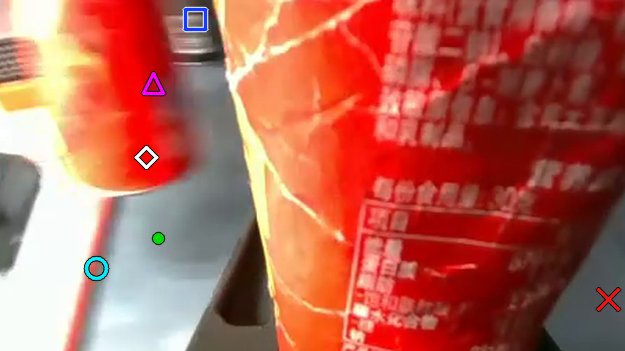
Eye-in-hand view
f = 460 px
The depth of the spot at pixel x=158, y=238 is 28 cm.
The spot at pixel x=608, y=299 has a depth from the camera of 24 cm.
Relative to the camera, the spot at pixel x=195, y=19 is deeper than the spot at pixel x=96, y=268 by 12 cm.
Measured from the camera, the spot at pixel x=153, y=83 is 20 cm away.
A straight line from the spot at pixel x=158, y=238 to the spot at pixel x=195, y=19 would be 20 cm long.
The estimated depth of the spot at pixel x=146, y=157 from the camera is 21 cm.
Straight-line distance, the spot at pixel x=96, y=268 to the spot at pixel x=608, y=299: 29 cm.
